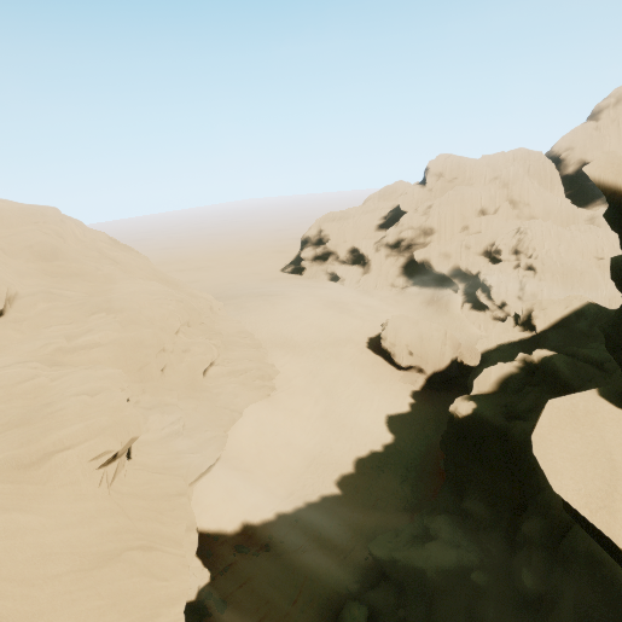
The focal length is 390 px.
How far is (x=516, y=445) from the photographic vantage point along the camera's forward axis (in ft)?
61.5

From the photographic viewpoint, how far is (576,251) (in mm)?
62573

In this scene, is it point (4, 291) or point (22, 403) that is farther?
point (4, 291)

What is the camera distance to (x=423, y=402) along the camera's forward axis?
40150 mm

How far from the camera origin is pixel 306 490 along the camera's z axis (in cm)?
2861

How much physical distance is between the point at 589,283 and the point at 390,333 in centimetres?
3032

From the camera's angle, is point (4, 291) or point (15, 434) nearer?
point (15, 434)

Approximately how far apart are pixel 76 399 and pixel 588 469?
56.3ft

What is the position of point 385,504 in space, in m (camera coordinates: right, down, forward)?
(5.29, 13.60, 27.94)

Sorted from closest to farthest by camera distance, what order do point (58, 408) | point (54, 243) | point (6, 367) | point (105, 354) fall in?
1. point (58, 408)
2. point (6, 367)
3. point (105, 354)
4. point (54, 243)

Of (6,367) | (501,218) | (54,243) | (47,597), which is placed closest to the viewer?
(47,597)

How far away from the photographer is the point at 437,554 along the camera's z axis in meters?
18.8

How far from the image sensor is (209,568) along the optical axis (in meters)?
20.3

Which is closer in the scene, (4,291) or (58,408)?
(58,408)

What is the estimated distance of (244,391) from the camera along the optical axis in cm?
3316

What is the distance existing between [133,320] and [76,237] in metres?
12.6

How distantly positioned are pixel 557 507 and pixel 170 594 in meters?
15.7

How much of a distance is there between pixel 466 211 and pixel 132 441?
7735 centimetres

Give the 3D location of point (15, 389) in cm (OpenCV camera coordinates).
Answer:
(-1191, 314, 1570)

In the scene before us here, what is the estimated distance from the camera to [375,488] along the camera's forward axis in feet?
96.4

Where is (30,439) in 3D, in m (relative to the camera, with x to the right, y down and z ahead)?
(-9.71, 4.41, 13.59)

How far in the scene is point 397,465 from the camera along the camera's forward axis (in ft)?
104

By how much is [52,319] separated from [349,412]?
25587 mm
